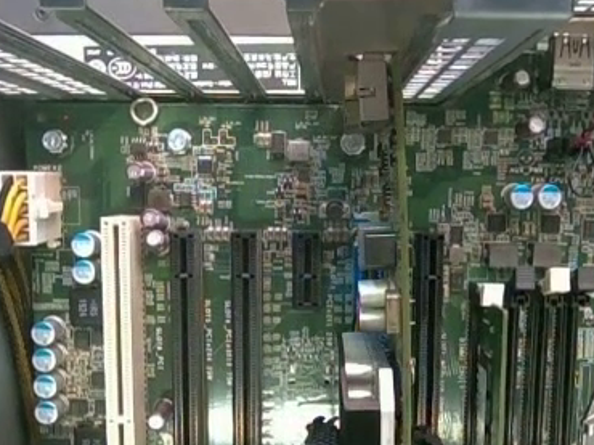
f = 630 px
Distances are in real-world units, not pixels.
Point x=508, y=126 and point x=528, y=5 are 11.2 centimetres apart.
The camera sees point x=508, y=126 at a depth of 21.1 centimetres.
In camera coordinates, point x=528, y=5 has a depth of 10.3 centimetres.
